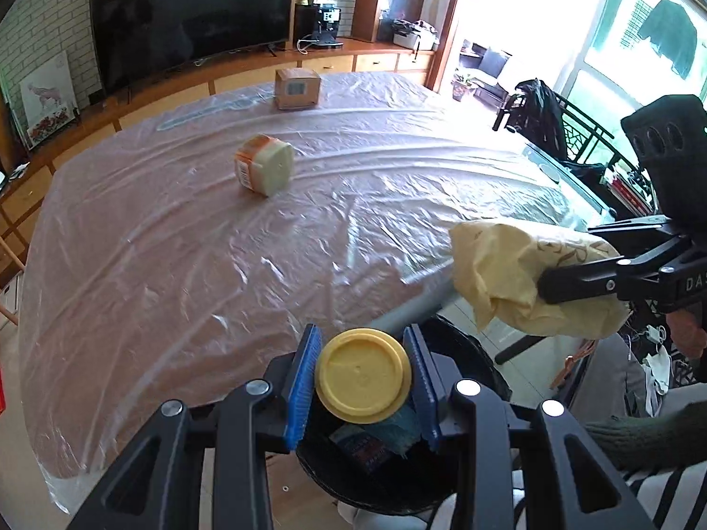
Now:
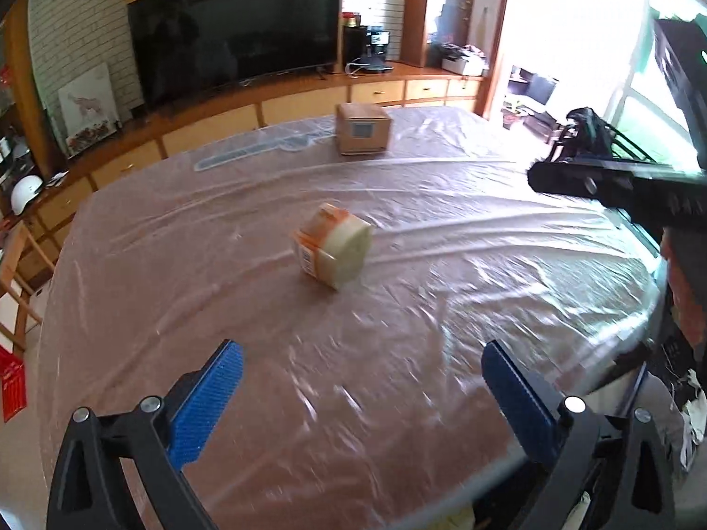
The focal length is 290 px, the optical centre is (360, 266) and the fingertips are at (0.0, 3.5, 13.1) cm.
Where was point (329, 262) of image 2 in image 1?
[259, 171]
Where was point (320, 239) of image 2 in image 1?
[252, 154]
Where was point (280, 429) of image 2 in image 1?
[219, 294]
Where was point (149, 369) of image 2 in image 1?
[119, 271]
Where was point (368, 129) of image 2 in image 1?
[300, 87]
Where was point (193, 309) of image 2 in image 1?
[157, 221]
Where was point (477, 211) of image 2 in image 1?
[390, 144]
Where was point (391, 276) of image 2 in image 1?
[310, 187]
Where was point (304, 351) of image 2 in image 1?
[241, 238]
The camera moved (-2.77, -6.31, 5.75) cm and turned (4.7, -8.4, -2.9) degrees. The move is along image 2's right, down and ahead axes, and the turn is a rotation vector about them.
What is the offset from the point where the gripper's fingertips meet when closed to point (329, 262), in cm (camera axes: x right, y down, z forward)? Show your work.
Match in image 1: (259, 171)
Lens distortion: too large to triangulate
Depth by eye ≈ 18.8 cm
Right of the camera = (x - centre x) · depth / focal length = (329 - 360) · 18.8 / 290 = -2.0 cm
Down from the camera = (y - centre y) · depth / focal length = (262 - 266) · 18.8 / 290 = -0.3 cm
From the fingertips = (right, down, depth) - fingertips = (-2.0, -0.3, 18.8) - (0.0, 3.5, 13.1) = (-2.0, -3.8, 5.7) cm
Between the fingers? no
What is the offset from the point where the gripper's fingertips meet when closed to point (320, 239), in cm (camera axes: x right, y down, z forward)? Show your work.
Match in image 1: (252, 154)
Lens distortion: too large to triangulate
Depth by eye ≈ 18.6 cm
Right of the camera = (x - centre x) · depth / focal length = (320 - 360) · 18.6 / 290 = -2.6 cm
Down from the camera = (y - centre y) · depth / focal length = (239 - 266) · 18.6 / 290 = -1.7 cm
From the fingertips = (right, down, depth) - fingertips = (-2.6, -1.7, 18.6) - (0.0, 3.5, 13.1) = (-2.6, -5.2, 5.5) cm
Between the fingers? no
